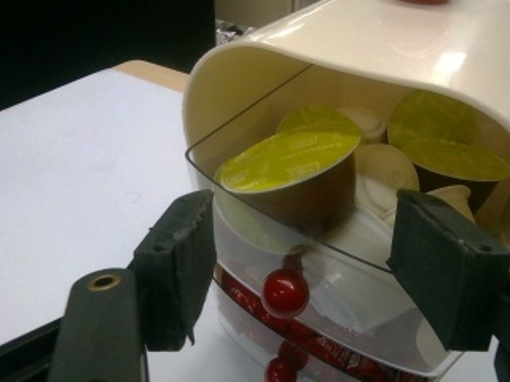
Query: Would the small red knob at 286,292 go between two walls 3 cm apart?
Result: yep
